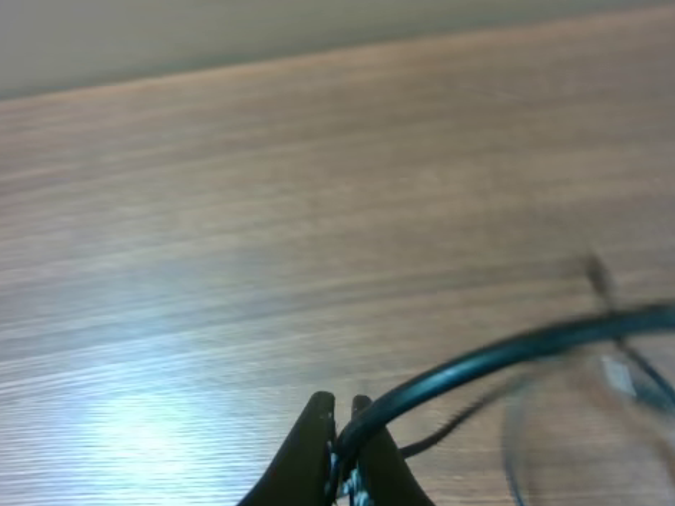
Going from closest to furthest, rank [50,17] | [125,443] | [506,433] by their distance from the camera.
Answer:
1. [506,433]
2. [125,443]
3. [50,17]

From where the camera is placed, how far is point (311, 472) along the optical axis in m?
0.062

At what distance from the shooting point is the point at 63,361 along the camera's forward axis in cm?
30.1

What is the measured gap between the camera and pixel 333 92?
1.253ft

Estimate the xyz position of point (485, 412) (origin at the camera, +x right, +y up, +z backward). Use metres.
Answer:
(0.080, -0.086, -0.248)

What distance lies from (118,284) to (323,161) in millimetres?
170

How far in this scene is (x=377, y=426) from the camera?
7.7 centimetres

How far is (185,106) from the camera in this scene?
0.401 m

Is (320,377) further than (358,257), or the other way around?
(358,257)

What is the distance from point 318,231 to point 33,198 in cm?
24.0

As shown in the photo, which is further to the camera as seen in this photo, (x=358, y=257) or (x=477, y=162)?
(x=477, y=162)

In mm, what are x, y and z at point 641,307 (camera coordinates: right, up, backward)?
(175, -31, -261)

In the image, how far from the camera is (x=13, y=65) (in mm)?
412

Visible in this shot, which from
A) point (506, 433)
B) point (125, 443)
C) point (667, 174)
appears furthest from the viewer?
point (667, 174)

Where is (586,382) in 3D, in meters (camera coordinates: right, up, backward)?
(0.135, -0.070, -0.247)

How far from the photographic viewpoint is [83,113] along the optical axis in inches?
16.43

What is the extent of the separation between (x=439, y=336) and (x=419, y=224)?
0.078 meters

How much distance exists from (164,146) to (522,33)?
12.24 inches

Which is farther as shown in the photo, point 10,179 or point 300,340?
point 10,179

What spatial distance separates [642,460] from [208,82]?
0.412 meters

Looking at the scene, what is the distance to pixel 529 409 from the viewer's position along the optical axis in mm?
245

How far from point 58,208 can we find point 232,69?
0.187 metres

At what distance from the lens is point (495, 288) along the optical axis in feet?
0.918
